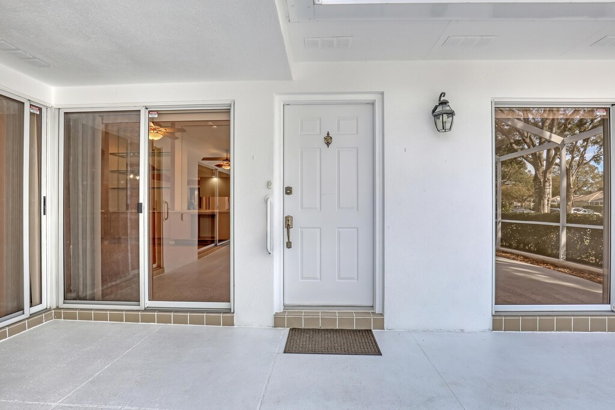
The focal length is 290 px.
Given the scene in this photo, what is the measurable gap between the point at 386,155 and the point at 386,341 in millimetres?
1554

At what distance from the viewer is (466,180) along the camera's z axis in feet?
8.46

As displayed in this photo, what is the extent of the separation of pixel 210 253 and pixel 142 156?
3.68 ft

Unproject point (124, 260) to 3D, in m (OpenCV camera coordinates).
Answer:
(-1.76, 0.53, 2.84)

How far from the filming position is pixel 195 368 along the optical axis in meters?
1.96

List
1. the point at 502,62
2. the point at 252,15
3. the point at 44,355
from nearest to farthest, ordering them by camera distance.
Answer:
the point at 252,15
the point at 44,355
the point at 502,62

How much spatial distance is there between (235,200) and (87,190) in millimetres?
1504

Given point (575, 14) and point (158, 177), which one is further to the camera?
point (158, 177)

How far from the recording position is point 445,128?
8.18ft

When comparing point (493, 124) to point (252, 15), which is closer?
point (252, 15)

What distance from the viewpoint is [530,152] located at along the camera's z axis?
2.68 meters

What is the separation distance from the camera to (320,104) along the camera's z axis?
8.99ft

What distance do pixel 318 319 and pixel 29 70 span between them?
3244mm

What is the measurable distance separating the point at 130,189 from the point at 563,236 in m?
4.05

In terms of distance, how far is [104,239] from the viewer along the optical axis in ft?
9.40

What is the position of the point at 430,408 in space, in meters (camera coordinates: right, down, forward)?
(0.66, 1.09, 1.58)

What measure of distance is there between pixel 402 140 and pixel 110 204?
2.82 meters

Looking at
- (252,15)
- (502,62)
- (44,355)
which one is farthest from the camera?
(502,62)

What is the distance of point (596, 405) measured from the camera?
1.60m

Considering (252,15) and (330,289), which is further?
(330,289)

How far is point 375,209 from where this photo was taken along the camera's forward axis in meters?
2.68

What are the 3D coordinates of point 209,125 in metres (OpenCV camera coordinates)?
(-0.93, -0.76, 2.80)

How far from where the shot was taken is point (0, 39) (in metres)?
1.99
